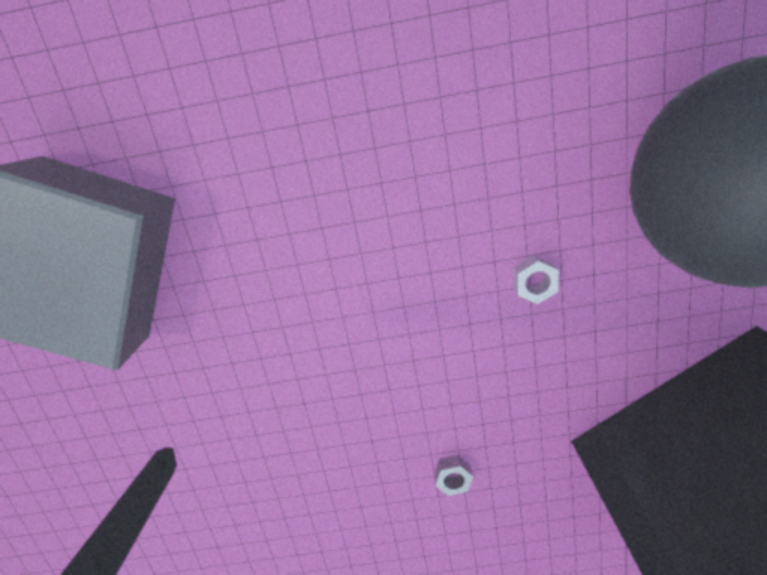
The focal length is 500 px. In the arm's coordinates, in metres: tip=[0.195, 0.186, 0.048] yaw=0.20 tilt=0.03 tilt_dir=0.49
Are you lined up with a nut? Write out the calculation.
Nut: pixel (543, 286)
Where the gripper would land: (390, 312)
Offset right in the picture ≈ 0.050 m
Offset up in the picture ≈ 0.010 m
Picture right, in the arm's axes = (cos(yaw), sin(yaw)) = (cos(0.20), sin(0.20)) = (0.980, 0.199)
Picture up, in the arm's axes = (-sin(yaw), cos(yaw)) = (-0.199, 0.980)
Move = offset right × picture right + offset up × picture up = 0.050 × (0.980, 0.199) + 0.010 × (-0.199, 0.980) = (0.047, 0.020) m
Goal = tip + move = (0.195, 0.186) + (0.047, 0.020) = (0.242, 0.206) m
Length of the move = √(0.047² + 0.020²) = 0.051 m
Lined up (within 0.02 m)? 0.051 ≥ 0.02, so no
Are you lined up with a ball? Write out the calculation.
Ball: pixel (709, 177)
Where the gripper would land: (390, 312)
Offset right in the picture ≈ 0.070 m
Offset up in the picture ≈ 0.053 m
Picture right, in the arm's axes = (cos(yaw), sin(yaw)) = (cos(0.20), sin(0.20)) = (0.980, 0.199)
Picture up, in the arm's axes = (-sin(yaw), cos(yaw)) = (-0.199, 0.980)
Move = offset right × picture right + offset up × picture up = 0.070 × (0.980, 0.199) + 0.053 × (-0.199, 0.980) = (0.058, 0.066) m
Goal = tip + move = (0.195, 0.186) + (0.058, 0.066) = (0.253, 0.252) m
Length of the move = √(0.058² + 0.066²) = 0.088 m
Lined up (within 0.02 m)? 0.088 ≥ 0.02, so no
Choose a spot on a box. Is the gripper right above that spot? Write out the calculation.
Box: pixel (694, 455)
Where the gripper would land: (390, 312)
Offset right in the picture ≈ 0.093 m
Offset up in the picture ≈ -0.035 m
Picture right, in the arm's axes = (cos(yaw), sin(yaw)) = (cos(0.20), sin(0.20)) = (0.980, 0.199)
Picture up, in the arm's axes = (-sin(yaw), cos(yaw)) = (-0.199, 0.980)
Move = offset right × picture right + offset up × picture up = 0.093 × (0.980, 0.199) + (-0.035) × (-0.199, 0.980) = (0.098, -0.016) m
Goal = tip + move = (0.195, 0.186) + (0.098, -0.016) = (0.293, 0.170) m
Length of the move = √(0.098² + (-0.016)²) = 0.099 m
Lined up (within 0.02 m)? 0.099 ≥ 0.02, so no
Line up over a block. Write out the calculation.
Block: pixel (78, 261)
Where the gripper would land: (390, 312)
Offset right in the picture ≈ -0.087 m
Offset up in the picture ≈ 0.029 m
Picture right, in the arm's axes = (cos(yaw), sin(yaw)) = (cos(0.20), sin(0.20)) = (0.980, 0.199)
Picture up, in the arm's axes = (-sin(yaw), cos(yaw)) = (-0.199, 0.980)
Move = offset right × picture right + offset up × picture up = -0.087 × (0.980, 0.199) + 0.029 × (-0.199, 0.980) = (-0.091, 0.011) m
Goal = tip + move = (0.195, 0.186) + (-0.091, 0.011) = (0.104, 0.197) m
Length of the move = √((-0.091)² + 0.011²) = 0.092 m
Lined up before moving (within 0.02 m)? 0.092 ≥ 0.02, so no
